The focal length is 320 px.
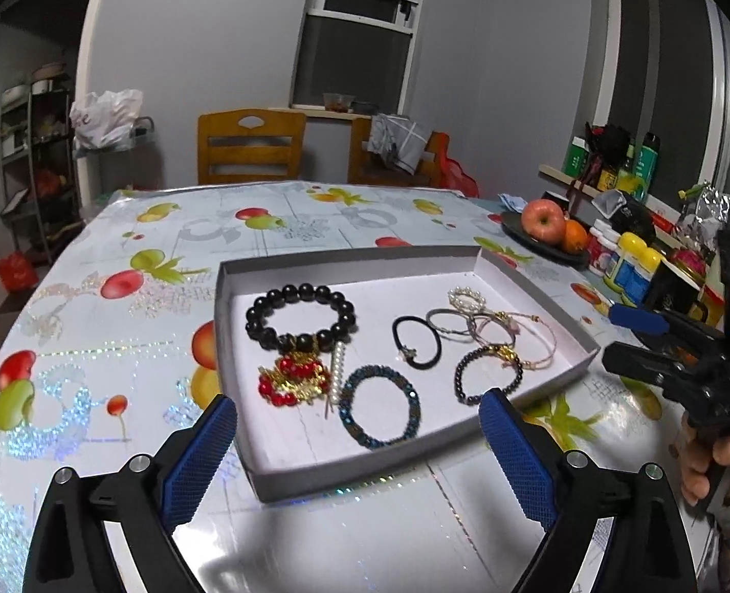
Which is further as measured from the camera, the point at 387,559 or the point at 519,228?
the point at 519,228

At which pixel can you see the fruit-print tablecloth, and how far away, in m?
(103, 329), 0.199 m

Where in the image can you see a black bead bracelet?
(301, 316)

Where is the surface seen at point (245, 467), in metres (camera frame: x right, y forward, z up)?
(-0.051, 0.112, -0.072)

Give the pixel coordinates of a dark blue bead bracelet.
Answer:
(379, 414)

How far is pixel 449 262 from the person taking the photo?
35.2 cm

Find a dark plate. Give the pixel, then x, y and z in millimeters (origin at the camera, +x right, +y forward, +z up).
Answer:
(554,250), at (331, 477, 83)

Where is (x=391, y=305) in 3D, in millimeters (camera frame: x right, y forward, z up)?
(24, 290, -8)

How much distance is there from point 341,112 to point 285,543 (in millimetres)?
1402

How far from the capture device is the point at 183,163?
1066 mm

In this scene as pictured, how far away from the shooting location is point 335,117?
3.894 feet

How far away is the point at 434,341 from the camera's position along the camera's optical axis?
0.256 m

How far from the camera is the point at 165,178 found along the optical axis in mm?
1068

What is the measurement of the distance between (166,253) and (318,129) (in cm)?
110.8

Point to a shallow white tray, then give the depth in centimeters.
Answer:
(359, 257), 30.1 centimeters

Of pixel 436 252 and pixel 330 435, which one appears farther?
pixel 436 252

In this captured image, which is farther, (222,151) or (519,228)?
(222,151)

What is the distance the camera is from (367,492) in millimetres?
144

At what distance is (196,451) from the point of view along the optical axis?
0.075 meters

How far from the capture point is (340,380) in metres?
0.204

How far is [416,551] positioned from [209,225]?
424mm

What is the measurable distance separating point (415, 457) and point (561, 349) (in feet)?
0.659

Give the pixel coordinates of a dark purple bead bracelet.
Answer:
[487, 375]
